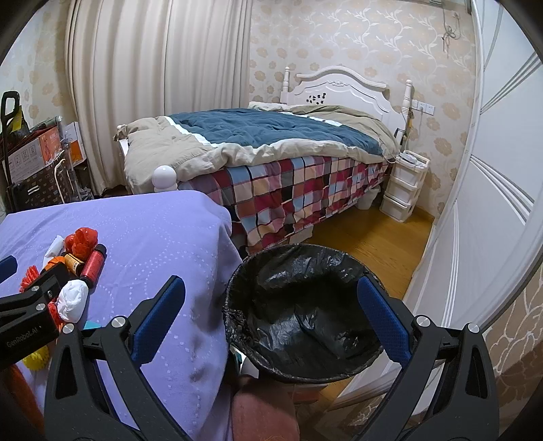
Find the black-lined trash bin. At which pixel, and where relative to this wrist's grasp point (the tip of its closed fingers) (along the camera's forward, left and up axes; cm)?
(305, 312), offset (26.5, -6.9, -15.5)

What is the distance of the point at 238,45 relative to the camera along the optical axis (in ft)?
5.80

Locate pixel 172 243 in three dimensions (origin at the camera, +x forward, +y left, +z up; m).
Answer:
(0.270, 0.140, -0.035)

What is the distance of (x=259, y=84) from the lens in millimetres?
2290

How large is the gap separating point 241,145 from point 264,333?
1.659 ft

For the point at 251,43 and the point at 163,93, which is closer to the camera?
the point at 163,93

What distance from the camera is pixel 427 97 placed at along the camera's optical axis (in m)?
1.23

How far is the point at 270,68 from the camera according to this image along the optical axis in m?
2.19

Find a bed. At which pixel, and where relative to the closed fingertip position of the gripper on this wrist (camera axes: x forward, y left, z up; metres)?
(272,149), offset (0.529, 0.000, 0.263)

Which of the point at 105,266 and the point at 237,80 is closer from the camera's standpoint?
the point at 105,266

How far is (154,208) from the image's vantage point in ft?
1.13

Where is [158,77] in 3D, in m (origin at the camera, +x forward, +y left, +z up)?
(1.399, 1.050, 1.320)

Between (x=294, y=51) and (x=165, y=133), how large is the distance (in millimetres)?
2214

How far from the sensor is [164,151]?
0.54m

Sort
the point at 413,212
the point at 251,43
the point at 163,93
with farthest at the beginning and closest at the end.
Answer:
the point at 251,43, the point at 413,212, the point at 163,93

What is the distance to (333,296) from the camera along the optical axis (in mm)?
380

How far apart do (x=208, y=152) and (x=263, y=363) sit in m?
0.48

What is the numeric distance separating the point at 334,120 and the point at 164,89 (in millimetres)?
1588

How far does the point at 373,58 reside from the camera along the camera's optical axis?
1.41 m

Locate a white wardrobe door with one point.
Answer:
(492, 204)
